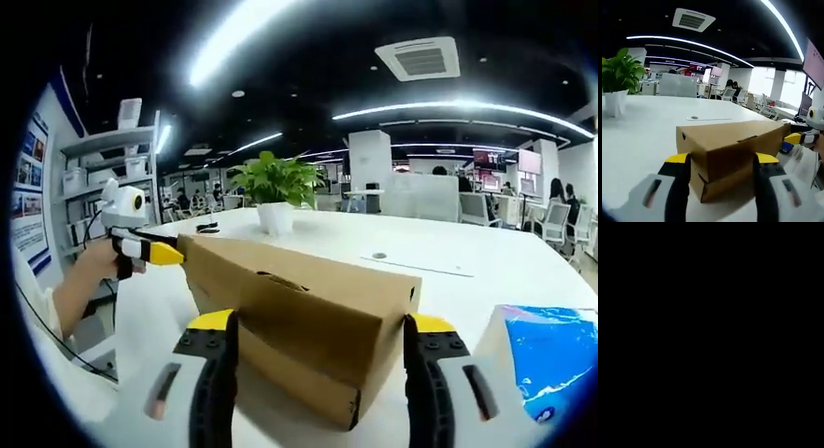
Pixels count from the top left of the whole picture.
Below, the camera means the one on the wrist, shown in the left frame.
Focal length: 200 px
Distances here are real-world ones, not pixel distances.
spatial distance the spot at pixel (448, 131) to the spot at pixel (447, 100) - 2.21 metres
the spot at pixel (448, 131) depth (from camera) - 4.12 metres
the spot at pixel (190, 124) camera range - 3.26 metres
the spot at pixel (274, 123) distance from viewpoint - 4.11 metres
